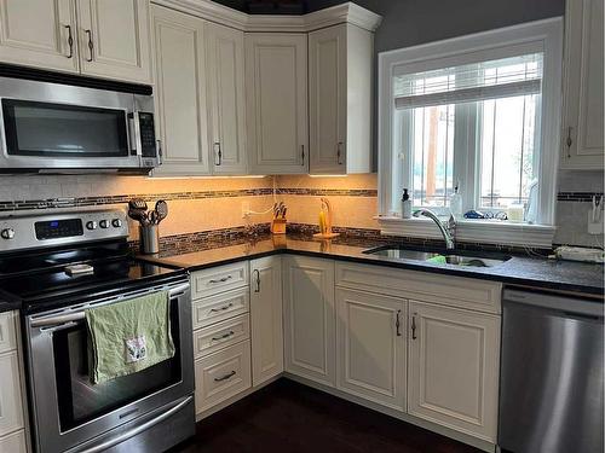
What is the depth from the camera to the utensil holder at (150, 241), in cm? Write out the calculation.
Edges: (148, 224), (150, 254)
Real span across the line of sight ≈ 17.7 cm
Span in pixels = √((150 − 148)² + (254 − 224)²) = 30 px
Focal length ≈ 470 px
Distance = focal length × real span / span in pixels = 470 × 17.7 / 30 = 277.3 cm
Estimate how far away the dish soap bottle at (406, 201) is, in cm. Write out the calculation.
Edges: (406, 188), (406, 218)
Real span across the line of sight ≈ 19.8 cm
Span in pixels = 218 − 188 = 30 px
Distance = focal length × real span / span in pixels = 470 × 19.8 / 30 = 310.2 cm
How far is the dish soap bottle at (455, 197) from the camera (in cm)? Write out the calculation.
Edges: (455, 181), (456, 218)
Real span across the line of sight ≈ 22.8 cm
Span in pixels = √((456 − 455)² + (218 − 181)²) = 37 px
Distance = focal length × real span / span in pixels = 470 × 22.8 / 37 = 289.6 cm
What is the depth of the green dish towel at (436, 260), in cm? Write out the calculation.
Edges: (426, 260), (446, 260)
Real span across the line of sight ≈ 11.8 cm
Span in pixels = 446 − 426 = 20 px
Distance = focal length × real span / span in pixels = 470 × 11.8 / 20 = 277.3 cm
